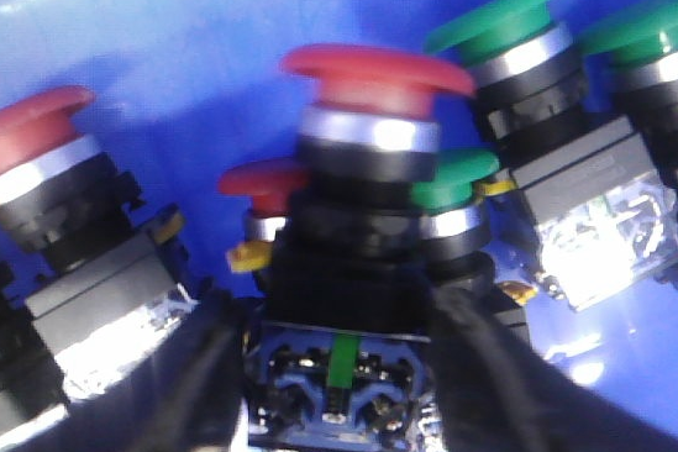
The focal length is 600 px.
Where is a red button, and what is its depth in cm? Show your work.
Position in the image: (9, 137)
Edges: (4, 109), (28, 159)
Size in the image = √((28 − 4)² + (159 − 109)²) = 55 px
Actual size ≈ 1.2 cm
Depth = focal length × actual size ÷ size in the image = 600 × 1.2 ÷ 55 = 13.1 cm
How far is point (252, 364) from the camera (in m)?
0.115
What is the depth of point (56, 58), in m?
0.161
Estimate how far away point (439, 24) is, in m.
0.171
